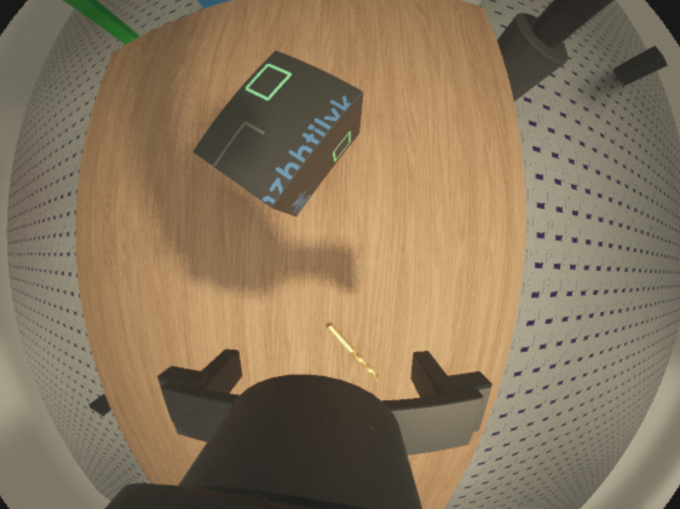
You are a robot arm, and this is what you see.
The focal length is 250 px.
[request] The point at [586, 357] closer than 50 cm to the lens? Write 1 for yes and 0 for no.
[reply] 0
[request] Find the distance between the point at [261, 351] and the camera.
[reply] 22.1 cm
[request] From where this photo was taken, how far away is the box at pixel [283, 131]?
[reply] 13.6 cm
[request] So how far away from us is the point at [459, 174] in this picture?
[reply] 20.3 cm
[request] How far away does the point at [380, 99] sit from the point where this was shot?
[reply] 20.1 cm
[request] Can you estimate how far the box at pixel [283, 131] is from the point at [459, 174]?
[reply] 15.5 cm
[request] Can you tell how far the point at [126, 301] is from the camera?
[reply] 22.5 cm
